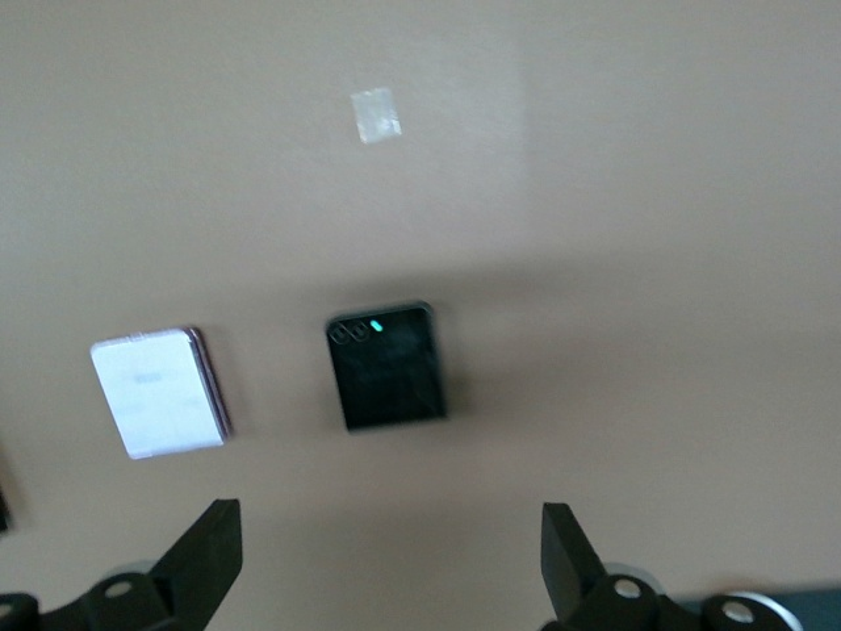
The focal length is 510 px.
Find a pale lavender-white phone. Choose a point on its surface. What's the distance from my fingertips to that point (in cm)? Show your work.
Where the fingertips would meet: pixel (392, 513), depth ≈ 16.4 cm
Pale lavender-white phone: pixel (158, 392), depth ≈ 35.1 cm
Forward = object depth − fingertip depth = 35.1 − 16.4 = 18.7 cm
Right of the fingertips ≈ -17.4 cm
Down from the fingertips ≈ -1.3 cm
Total distance = √(forward² + right² + down²) = √(18.7² + (-17.4)² + (-1.3)²) = 25.6 cm
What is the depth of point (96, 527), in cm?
39.4
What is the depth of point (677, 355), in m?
0.345
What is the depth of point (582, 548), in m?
0.121
